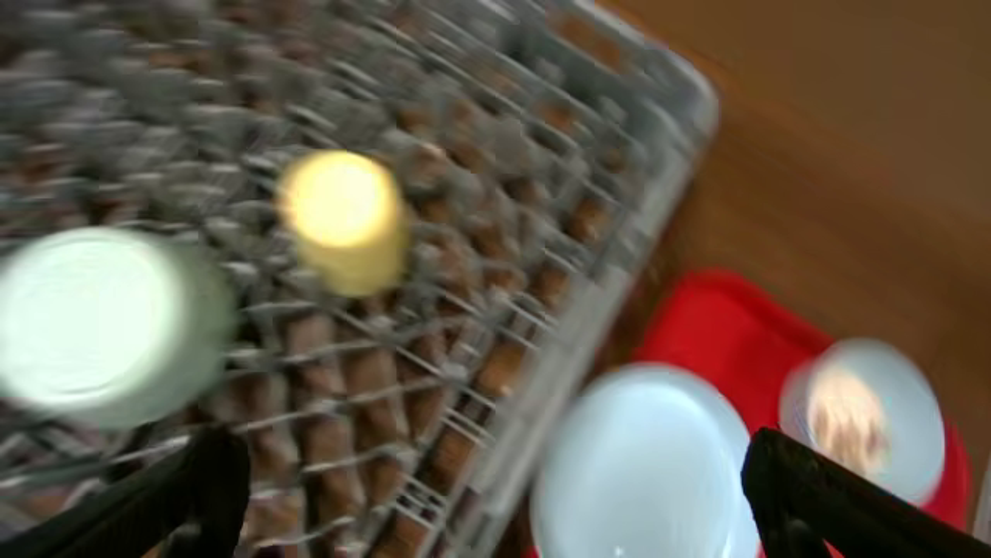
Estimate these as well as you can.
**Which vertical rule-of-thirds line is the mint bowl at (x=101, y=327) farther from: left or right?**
Right

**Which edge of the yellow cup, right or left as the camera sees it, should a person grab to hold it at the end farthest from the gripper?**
Left

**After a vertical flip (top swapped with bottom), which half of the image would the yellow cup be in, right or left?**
Left

